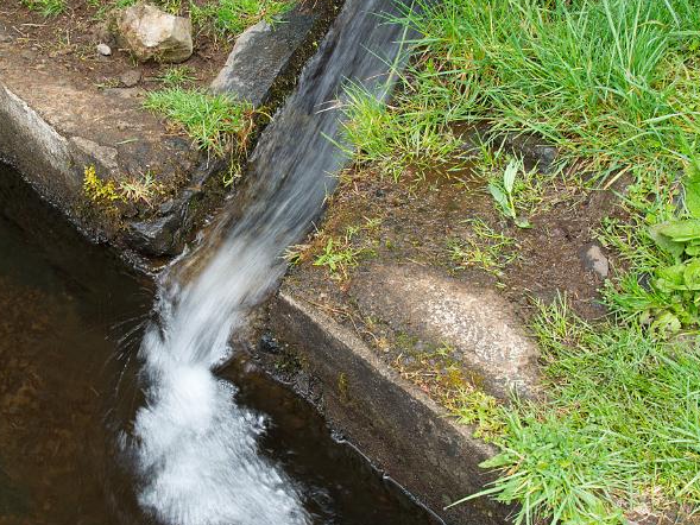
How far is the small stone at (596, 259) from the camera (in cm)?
308.4
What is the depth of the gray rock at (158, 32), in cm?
401.6
